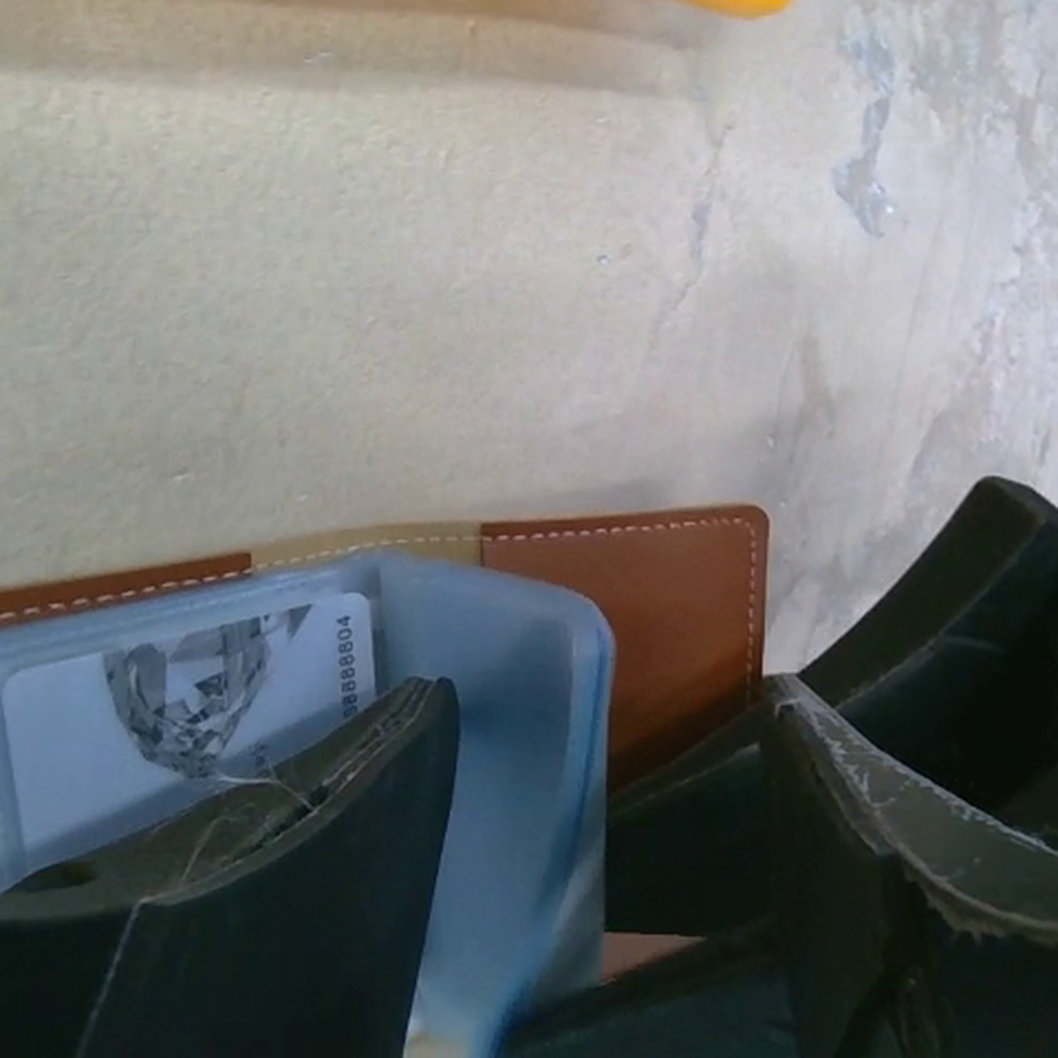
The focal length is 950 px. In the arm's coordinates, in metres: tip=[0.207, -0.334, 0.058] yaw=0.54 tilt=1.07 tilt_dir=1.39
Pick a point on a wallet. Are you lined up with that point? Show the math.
Wallet: at (668, 567)
Where the gripper would land if lowered vertically: (413, 651)
Gap right in the picture: about 0.040 m
Gap up in the picture: about 0.014 m
Picture right, in the arm's axes = (cos(yaw), sin(yaw)) = (cos(0.54), sin(0.54)) = (0.858, 0.514)
Picture up, in the arm's axes = (-sin(yaw), cos(yaw)) = (-0.514, 0.858)
Move = gap right * picture right + gap up * picture up = 0.040 * (0.858, 0.514) + 0.014 * (-0.514, 0.858) = (0.027, 0.033) m
New position = tip + move = (0.207, -0.334) + (0.027, 0.033) = (0.234, -0.301) m
Distance to move = sqrt(0.027^2 + 0.033^2) = 0.043 m
Lined up (within 0.02 m)? 0.043 >= 0.02, so no
